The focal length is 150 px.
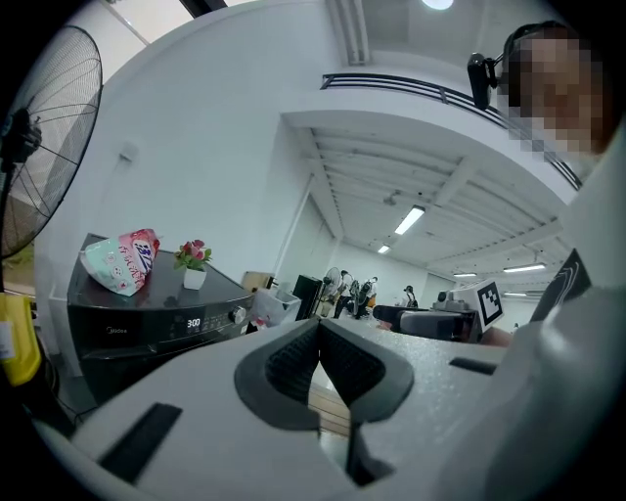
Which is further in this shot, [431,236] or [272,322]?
[431,236]

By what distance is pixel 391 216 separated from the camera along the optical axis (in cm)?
305.2

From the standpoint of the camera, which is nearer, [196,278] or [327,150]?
[196,278]

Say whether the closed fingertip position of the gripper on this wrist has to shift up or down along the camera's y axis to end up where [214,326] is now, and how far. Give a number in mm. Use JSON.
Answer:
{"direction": "down", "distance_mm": 196}

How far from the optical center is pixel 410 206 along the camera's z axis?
240.4 centimetres

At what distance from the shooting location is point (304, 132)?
158.3 cm

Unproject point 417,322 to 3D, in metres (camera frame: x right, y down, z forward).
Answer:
(0.116, 0.085, 0.138)

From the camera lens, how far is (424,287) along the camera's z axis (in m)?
4.988

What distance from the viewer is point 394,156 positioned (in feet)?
5.135

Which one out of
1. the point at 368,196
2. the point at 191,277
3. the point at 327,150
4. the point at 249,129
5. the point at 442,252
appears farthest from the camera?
the point at 442,252

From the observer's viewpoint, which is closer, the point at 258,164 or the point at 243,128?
the point at 243,128

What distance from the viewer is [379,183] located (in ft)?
7.245

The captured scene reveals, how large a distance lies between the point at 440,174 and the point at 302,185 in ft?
6.361

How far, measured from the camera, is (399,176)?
1849 millimetres

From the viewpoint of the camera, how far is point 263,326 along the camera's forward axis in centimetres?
136.1

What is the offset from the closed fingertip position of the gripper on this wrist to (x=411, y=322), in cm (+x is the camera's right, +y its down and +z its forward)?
(10.1, 3.2, 3.0)

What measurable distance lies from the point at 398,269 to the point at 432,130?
208.27 inches

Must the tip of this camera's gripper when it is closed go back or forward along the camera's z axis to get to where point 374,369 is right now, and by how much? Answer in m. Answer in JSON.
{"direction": "back", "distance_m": 0.057}

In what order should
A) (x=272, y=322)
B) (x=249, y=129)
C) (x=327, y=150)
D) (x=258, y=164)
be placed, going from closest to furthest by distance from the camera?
(x=249, y=129)
(x=258, y=164)
(x=272, y=322)
(x=327, y=150)

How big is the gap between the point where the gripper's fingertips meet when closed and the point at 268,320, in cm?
159.1

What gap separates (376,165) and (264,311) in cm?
242.0

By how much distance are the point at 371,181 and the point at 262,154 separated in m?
1.766

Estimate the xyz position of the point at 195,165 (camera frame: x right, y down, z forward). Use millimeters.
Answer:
(-808, -552, 761)

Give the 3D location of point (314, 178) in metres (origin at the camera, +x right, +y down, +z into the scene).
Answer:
(-0.007, -1.183, 2.398)

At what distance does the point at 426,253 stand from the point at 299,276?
4078mm

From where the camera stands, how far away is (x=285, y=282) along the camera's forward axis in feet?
9.575

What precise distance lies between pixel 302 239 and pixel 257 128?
221.8 centimetres
